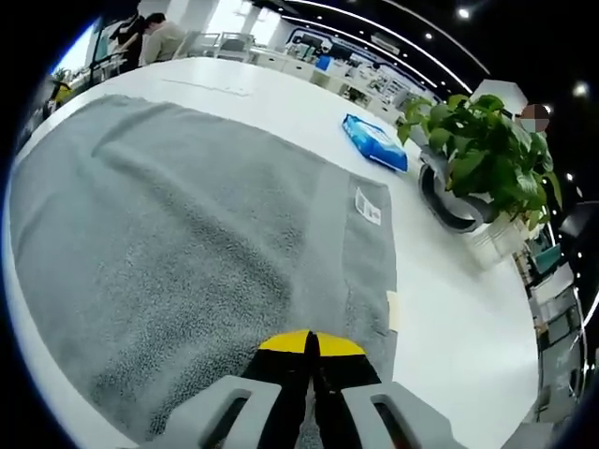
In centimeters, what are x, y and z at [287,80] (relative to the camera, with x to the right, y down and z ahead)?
(-7.4, -58.5, 55.7)

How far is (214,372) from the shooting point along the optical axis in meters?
0.079

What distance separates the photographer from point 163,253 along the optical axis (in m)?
0.102

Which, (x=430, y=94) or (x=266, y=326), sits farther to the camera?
(x=430, y=94)

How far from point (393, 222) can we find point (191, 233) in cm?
21.9

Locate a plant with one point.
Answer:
(477, 150)

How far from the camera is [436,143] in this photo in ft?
0.882

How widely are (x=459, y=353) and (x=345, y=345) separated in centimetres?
17.8

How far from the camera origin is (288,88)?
1.553 ft

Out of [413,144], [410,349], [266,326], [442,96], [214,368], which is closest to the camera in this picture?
[214,368]

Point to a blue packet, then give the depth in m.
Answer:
(374,142), 0.315 m

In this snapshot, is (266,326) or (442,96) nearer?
(266,326)

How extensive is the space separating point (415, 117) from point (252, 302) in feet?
1.496

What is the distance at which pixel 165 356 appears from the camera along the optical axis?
0.230 ft

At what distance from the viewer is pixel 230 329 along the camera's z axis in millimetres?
97

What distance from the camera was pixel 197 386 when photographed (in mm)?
69

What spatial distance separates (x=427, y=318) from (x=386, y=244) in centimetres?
8.9

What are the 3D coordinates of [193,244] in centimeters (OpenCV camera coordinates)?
(-7.5, 0.4, 11.5)

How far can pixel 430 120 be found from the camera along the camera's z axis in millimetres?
293
